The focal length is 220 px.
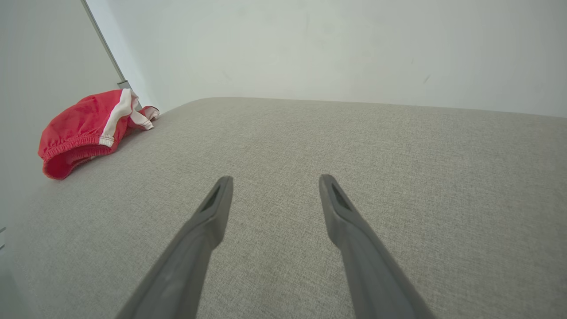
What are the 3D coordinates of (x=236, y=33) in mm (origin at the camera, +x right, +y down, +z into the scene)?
(-143, -418, 626)

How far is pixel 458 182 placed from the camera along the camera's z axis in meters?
0.179

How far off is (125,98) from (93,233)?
0.970 ft

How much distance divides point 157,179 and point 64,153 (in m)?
0.211

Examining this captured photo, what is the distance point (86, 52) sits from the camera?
2.680 feet

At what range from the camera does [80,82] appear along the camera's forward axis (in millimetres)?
823

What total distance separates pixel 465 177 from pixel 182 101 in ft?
3.334

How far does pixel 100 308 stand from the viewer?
16.7 centimetres

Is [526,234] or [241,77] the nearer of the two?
[526,234]

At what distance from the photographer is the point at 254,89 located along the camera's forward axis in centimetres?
70.2

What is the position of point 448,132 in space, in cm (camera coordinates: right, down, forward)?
(18.9, -5.0, 24.5)

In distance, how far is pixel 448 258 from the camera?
136 millimetres

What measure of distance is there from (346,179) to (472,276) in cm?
11.3

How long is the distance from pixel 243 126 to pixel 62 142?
0.973 ft

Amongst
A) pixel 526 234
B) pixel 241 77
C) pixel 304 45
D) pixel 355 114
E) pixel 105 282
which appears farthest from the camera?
pixel 241 77

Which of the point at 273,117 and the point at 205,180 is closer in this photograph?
the point at 205,180

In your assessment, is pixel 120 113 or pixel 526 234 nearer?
pixel 526 234

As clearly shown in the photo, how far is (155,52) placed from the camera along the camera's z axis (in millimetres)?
859

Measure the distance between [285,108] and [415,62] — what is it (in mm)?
302

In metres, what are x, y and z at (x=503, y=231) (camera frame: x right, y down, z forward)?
(0.148, 0.038, 0.140)

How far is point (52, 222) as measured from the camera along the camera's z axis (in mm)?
268

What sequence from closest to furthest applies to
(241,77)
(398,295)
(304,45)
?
(398,295) < (304,45) < (241,77)

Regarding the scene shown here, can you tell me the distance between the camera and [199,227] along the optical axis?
7.6 cm
